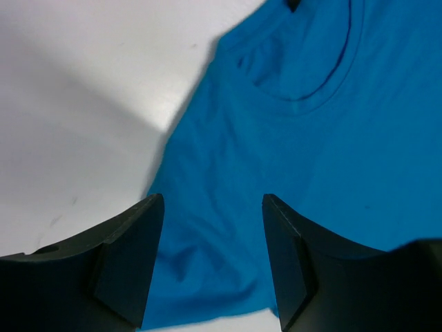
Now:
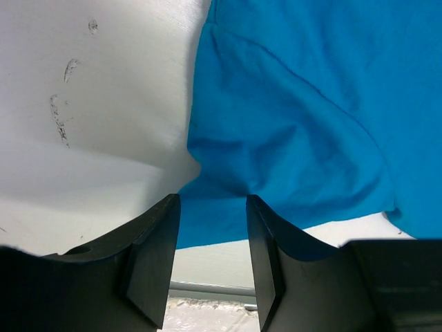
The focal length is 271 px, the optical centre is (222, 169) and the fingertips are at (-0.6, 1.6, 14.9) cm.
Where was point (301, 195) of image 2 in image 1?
[204, 291]
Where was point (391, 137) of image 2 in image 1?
[258, 254]
